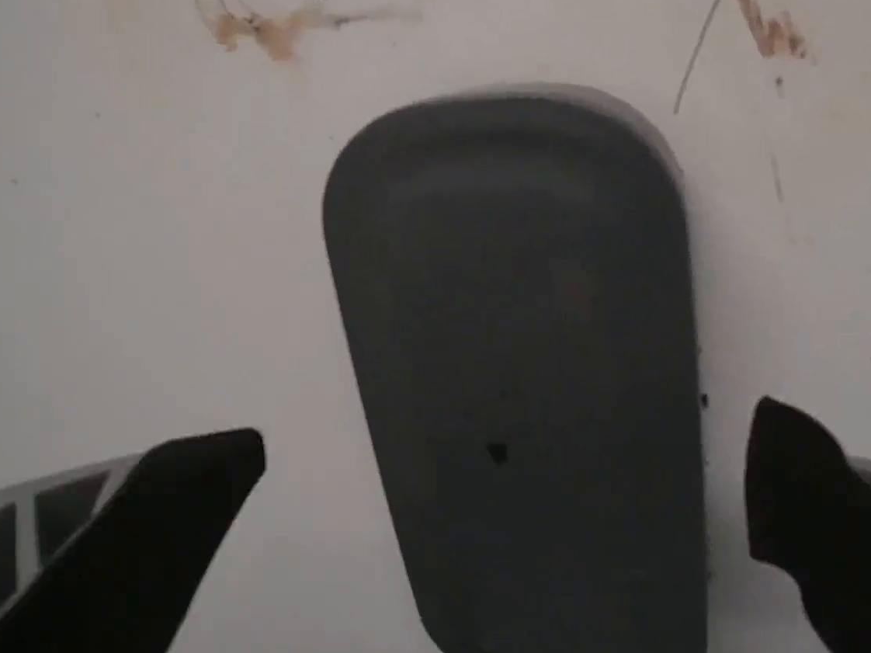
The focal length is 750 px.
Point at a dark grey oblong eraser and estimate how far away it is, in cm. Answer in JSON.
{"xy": [508, 244], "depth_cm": 11.4}
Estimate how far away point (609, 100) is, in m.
0.124
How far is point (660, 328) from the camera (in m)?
0.114
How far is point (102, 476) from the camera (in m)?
0.085
